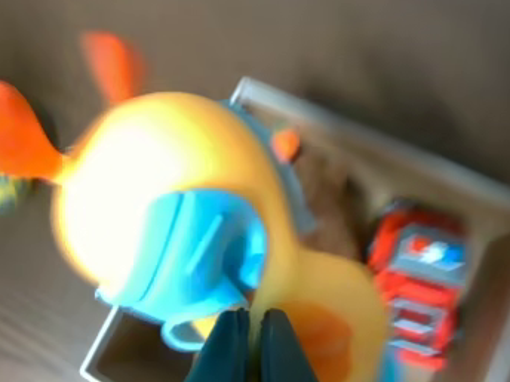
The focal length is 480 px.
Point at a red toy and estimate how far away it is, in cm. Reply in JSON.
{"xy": [418, 250], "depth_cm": 26.7}
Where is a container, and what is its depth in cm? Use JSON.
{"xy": [131, 367], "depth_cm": 29.1}
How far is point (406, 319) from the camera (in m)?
0.27
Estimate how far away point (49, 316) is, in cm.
36.1
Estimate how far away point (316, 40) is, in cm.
38.9
